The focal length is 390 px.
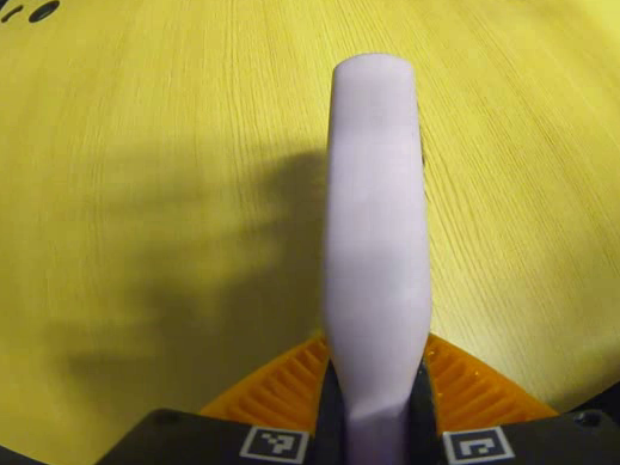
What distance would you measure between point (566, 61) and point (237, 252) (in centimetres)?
35.2

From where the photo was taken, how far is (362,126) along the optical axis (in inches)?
4.87

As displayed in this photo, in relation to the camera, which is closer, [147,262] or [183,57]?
[147,262]

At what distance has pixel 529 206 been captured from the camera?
227 mm

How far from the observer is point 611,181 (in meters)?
0.229

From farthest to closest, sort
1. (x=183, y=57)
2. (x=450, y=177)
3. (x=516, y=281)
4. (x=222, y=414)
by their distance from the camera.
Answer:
(x=183, y=57) > (x=450, y=177) > (x=516, y=281) > (x=222, y=414)

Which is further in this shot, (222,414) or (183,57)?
(183,57)

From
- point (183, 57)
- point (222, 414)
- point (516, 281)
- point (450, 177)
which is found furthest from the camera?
point (183, 57)

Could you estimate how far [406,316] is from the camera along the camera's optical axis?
4.31 inches

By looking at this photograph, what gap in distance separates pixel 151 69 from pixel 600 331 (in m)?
0.416

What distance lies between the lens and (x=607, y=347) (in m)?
0.190

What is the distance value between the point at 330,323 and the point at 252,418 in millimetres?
42

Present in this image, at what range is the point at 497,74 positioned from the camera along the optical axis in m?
0.268

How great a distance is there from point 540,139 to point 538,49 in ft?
0.426

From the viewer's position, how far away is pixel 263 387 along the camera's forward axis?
11.6 cm

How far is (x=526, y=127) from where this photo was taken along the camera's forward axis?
0.249 metres

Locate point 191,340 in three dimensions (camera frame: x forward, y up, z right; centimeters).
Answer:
(21.2, -7.4, -7.1)

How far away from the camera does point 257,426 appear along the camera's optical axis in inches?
3.43

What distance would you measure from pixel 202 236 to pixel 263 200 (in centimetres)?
4.7

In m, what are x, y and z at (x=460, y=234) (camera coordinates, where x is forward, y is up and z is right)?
(0.224, -0.004, 0.092)

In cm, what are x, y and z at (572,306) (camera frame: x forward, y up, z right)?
(20.3, -6.4, 16.5)

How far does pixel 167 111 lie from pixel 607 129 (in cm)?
36.8

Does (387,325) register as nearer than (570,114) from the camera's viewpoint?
Yes
